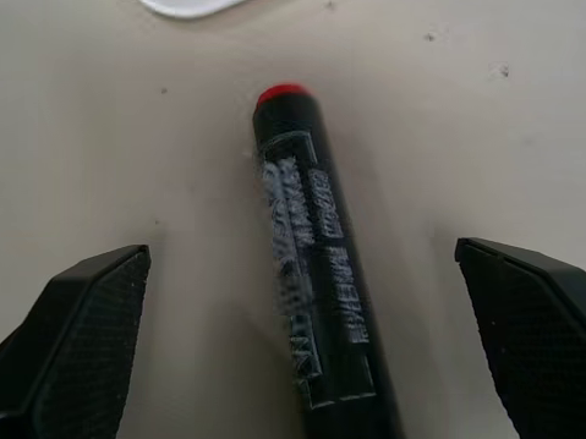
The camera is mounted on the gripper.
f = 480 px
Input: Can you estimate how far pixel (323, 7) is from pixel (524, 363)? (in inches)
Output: approximately 5.0 inches
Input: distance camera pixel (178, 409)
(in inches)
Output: approximately 3.8 inches
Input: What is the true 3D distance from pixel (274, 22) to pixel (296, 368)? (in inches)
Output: approximately 4.4 inches
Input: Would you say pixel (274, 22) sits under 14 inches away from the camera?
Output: yes
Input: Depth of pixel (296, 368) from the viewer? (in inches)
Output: approximately 3.7 inches
